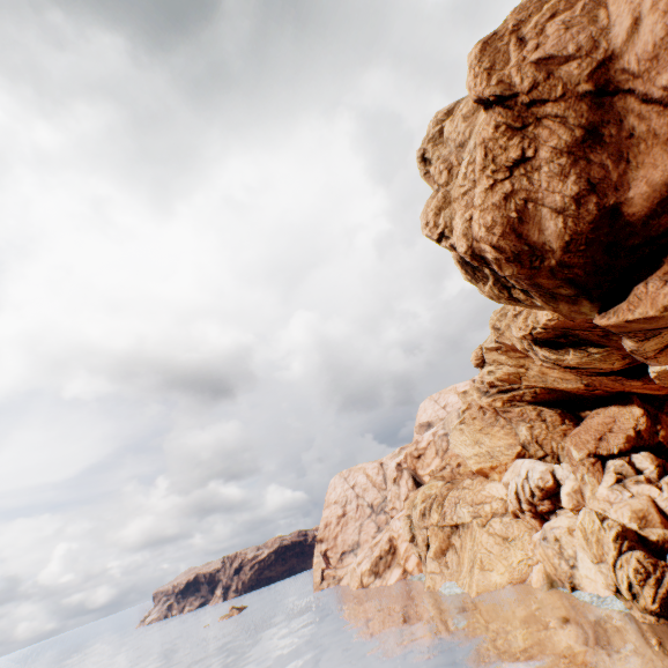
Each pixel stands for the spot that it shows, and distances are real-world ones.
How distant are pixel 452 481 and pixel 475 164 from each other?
69.1 metres

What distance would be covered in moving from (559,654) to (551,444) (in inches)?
1181

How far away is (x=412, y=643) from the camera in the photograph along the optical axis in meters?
42.2

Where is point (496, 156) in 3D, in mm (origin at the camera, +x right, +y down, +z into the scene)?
(7335, -7968, 16598)

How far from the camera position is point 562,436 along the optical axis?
52.6m

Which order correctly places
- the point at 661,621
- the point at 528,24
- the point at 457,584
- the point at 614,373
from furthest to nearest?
the point at 457,584
the point at 614,373
the point at 661,621
the point at 528,24

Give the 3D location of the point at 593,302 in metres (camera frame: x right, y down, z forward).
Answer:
(12.60, -1.54, 17.76)

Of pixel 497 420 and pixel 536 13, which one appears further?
pixel 497 420

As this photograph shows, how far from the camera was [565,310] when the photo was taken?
19181mm

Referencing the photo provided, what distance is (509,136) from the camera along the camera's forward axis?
16.3 metres

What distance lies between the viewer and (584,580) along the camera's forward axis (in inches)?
1537

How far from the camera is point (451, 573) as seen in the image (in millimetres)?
59446

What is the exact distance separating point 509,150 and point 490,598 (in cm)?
5395

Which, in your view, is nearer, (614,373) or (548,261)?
(548,261)

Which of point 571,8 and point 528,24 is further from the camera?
point 528,24

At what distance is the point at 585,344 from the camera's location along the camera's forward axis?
35515mm

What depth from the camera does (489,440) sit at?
64504mm

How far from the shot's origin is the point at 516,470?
5496 centimetres

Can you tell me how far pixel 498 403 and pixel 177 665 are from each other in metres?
78.2

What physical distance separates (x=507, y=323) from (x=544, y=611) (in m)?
31.9

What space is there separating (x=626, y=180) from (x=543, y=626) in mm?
41148

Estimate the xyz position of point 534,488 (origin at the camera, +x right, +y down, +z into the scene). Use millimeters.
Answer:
(28069, 21493, 51001)

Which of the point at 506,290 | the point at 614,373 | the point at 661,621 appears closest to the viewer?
the point at 506,290
